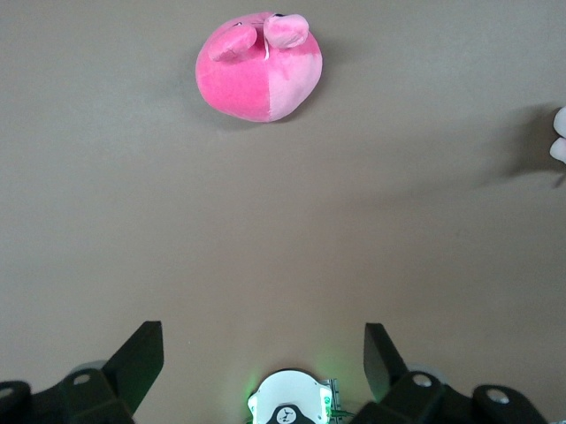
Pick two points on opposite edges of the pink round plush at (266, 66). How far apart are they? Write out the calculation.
Real size: about 18.1 cm
Edges: (195, 66), (321, 66)
Apparent size = 321 - 195 = 126 px
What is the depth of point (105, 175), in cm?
63.0
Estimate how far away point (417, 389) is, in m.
0.101
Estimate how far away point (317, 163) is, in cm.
62.3
